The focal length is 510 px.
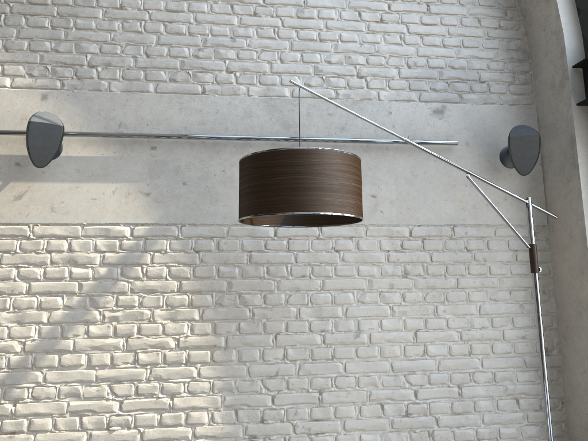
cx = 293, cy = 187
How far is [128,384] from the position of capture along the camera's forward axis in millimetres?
2741

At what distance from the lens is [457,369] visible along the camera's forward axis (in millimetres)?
2967

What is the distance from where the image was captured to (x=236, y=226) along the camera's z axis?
117 inches

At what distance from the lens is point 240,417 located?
2776mm

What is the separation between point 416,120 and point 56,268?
90.1 inches

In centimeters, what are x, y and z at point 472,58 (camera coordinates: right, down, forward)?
(118, -85, 334)

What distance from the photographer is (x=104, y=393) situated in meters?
2.71

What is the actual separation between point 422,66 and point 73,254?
7.88 feet

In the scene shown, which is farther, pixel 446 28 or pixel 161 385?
pixel 446 28

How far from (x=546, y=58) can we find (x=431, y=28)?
2.44 feet

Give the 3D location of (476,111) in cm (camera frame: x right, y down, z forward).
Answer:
(117, -49, 327)

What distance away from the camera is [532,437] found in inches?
116

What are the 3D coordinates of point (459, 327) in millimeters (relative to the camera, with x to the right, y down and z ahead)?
(981, 826, 3009)

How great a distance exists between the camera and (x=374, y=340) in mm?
2936

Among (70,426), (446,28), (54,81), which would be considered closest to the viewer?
(70,426)

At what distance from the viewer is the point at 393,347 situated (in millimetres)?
2944

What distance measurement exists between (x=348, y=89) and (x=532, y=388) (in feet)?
6.89

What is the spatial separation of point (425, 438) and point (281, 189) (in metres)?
1.83

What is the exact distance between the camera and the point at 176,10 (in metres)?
3.14

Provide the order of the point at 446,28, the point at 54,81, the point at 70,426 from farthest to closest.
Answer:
the point at 446,28 > the point at 54,81 > the point at 70,426

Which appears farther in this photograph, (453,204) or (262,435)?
(453,204)

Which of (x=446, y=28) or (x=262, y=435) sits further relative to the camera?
(x=446, y=28)

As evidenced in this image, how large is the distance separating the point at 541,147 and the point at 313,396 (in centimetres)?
210
